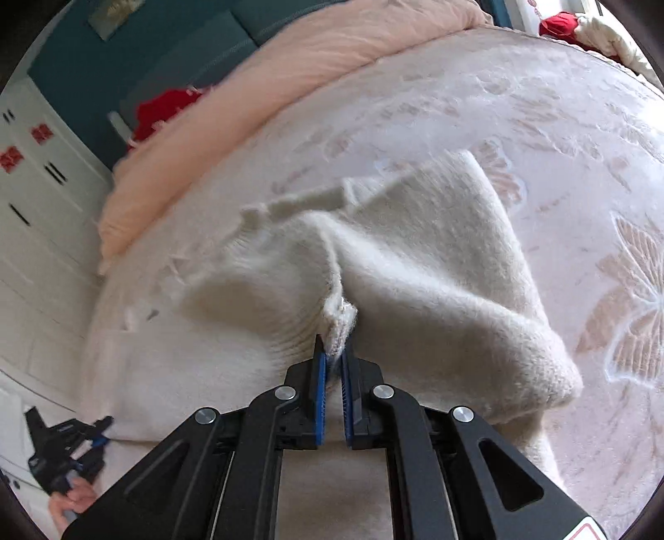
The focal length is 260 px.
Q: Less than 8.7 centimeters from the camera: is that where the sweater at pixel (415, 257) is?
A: no
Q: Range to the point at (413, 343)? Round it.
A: 12 centimeters
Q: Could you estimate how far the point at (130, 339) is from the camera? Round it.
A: 29 centimeters
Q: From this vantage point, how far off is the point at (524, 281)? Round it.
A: 11 centimeters
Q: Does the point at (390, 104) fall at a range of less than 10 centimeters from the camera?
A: no
